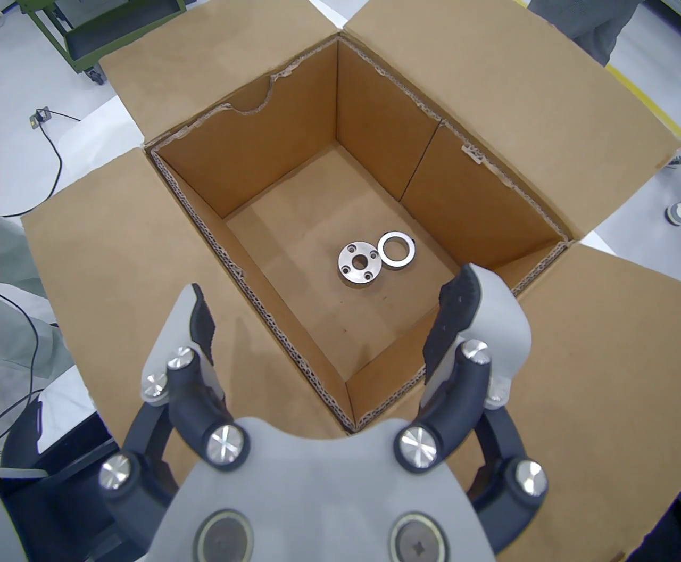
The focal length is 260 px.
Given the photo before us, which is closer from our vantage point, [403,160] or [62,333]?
[62,333]

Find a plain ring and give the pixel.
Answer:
(397, 249)

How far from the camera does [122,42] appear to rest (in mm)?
1118

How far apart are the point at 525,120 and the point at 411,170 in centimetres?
12.3

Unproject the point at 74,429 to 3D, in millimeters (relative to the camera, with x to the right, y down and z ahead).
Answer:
(-569, 349, 512)

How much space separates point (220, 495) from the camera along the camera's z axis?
0.164 feet

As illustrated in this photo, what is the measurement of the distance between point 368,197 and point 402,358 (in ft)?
0.77

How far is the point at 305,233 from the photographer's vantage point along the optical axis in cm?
36.3

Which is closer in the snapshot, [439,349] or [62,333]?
[439,349]

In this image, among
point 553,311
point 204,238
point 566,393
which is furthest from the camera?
point 204,238

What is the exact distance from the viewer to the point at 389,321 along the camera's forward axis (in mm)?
333

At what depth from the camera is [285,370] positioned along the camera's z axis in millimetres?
176

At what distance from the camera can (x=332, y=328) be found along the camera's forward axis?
332 mm

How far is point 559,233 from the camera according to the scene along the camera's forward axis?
196mm

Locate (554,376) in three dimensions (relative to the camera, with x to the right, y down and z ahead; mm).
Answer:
(135, 63, 144)

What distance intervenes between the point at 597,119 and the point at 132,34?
1.84 m

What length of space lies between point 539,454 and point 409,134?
28.5cm

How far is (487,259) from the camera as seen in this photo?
11.47 inches
